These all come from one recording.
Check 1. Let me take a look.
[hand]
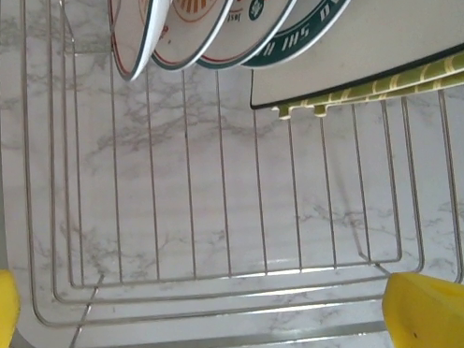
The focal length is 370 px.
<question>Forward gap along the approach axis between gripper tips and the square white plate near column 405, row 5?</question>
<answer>Approx. 153 mm.</answer>
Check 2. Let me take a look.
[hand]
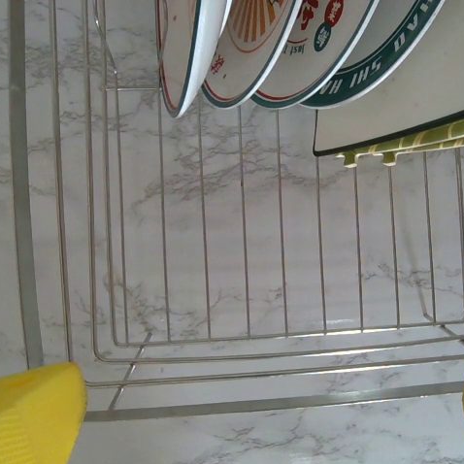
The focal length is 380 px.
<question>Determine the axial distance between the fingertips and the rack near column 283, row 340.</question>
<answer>185 mm.</answer>
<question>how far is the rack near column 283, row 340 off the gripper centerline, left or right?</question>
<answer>Around 6 mm right.</answer>
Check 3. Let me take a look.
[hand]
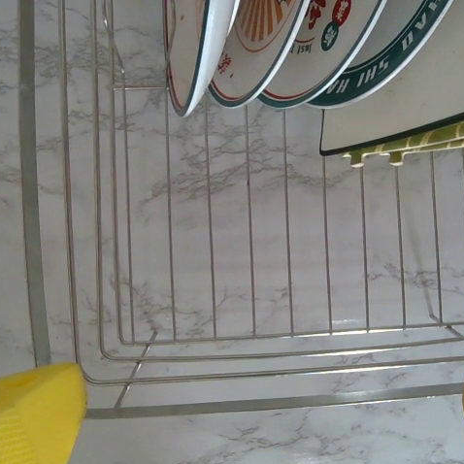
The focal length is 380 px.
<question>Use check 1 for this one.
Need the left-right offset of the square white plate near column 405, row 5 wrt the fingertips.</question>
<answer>Estimate: 115 mm right.</answer>
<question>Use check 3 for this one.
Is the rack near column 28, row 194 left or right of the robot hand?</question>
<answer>Going by the photo, left.</answer>
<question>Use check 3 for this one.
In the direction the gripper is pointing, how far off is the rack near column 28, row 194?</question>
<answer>217 mm more.</answer>
